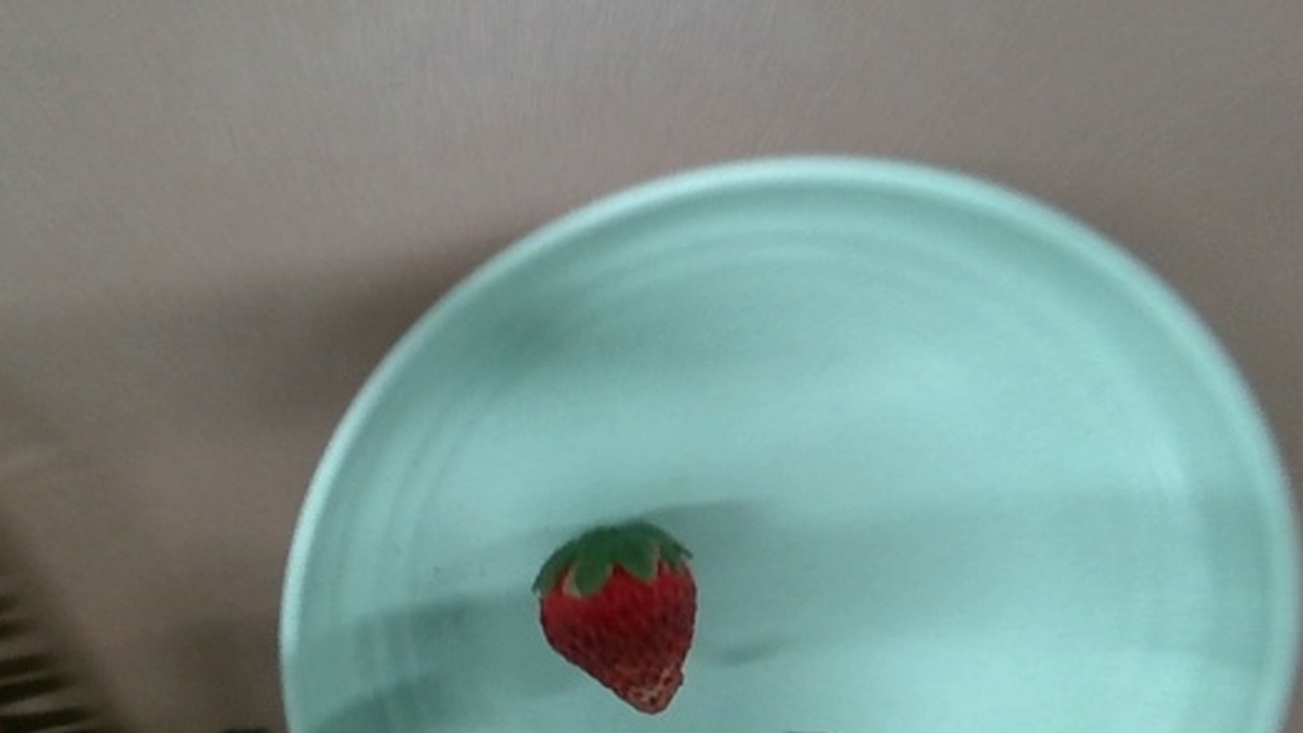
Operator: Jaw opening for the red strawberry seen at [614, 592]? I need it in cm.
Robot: roughly 3.2 cm
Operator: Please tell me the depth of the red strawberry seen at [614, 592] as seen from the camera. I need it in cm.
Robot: Looks like 18.4 cm.
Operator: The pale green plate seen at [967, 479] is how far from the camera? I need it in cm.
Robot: Depth: 19.9 cm.
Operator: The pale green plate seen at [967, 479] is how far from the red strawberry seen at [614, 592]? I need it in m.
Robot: Looks like 0.078 m.
